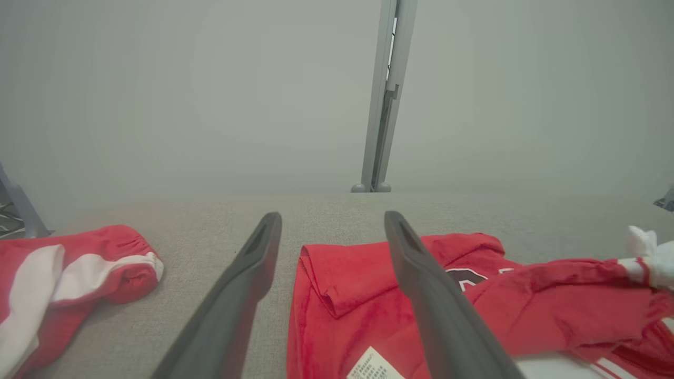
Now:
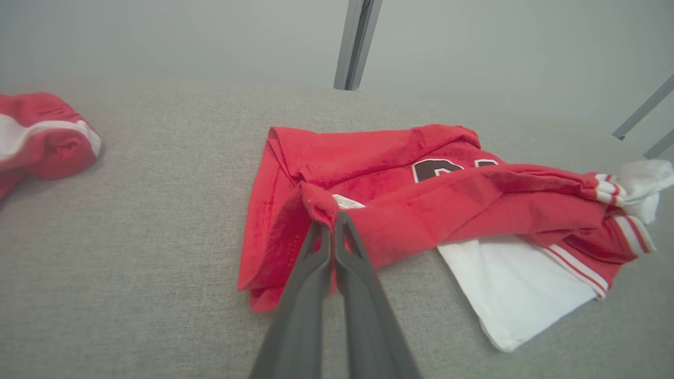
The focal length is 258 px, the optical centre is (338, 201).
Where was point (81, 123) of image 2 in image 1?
[150, 254]
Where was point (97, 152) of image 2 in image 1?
[159, 278]
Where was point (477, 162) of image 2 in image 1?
[501, 271]
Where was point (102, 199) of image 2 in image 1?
[160, 323]
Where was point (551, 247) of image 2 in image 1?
[599, 362]
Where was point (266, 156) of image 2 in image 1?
[299, 272]
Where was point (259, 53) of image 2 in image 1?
[295, 162]
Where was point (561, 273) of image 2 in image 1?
out of view
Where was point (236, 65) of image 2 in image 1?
[276, 172]
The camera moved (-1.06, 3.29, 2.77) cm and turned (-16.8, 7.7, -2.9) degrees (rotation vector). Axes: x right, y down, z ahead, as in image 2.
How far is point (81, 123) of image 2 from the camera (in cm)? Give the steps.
Match in image 1: (150, 254)
Lens distortion: too large to triangulate
Depth ≈ 18.2 cm
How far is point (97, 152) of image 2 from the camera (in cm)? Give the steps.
Match in image 1: (159, 278)
Lens distortion: too large to triangulate
Depth ≈ 19.3 cm
